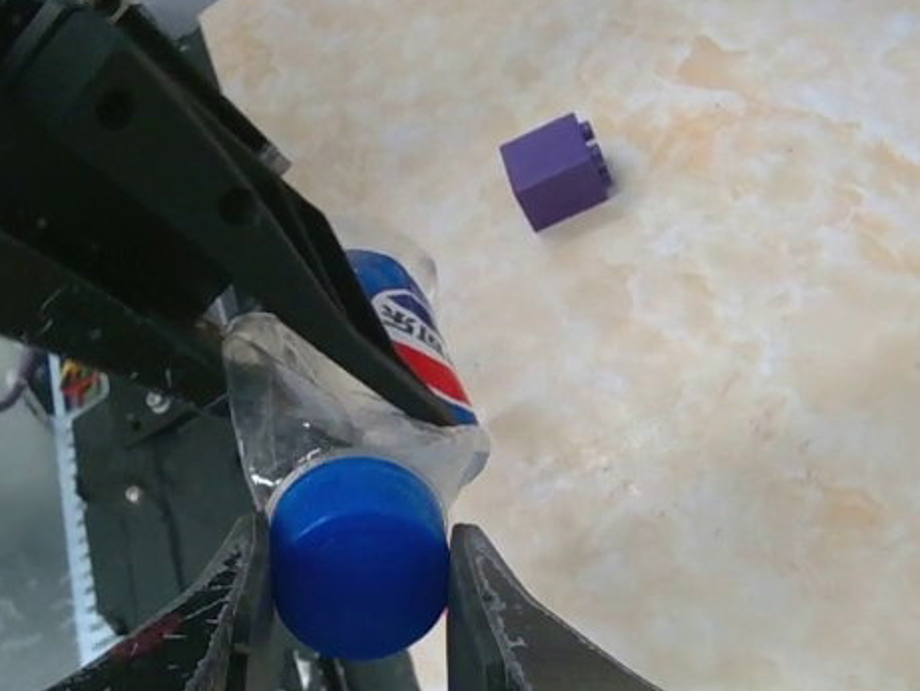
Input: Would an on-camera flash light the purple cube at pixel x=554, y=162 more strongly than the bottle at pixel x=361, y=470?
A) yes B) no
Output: B
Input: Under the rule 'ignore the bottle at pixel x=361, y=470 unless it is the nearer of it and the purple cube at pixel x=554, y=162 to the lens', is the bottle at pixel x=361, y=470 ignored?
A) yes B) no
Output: B
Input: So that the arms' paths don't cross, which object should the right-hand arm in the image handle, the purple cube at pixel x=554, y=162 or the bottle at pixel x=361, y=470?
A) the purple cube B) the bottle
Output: A
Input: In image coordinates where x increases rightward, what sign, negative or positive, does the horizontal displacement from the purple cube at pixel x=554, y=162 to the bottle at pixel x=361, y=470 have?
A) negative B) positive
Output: A
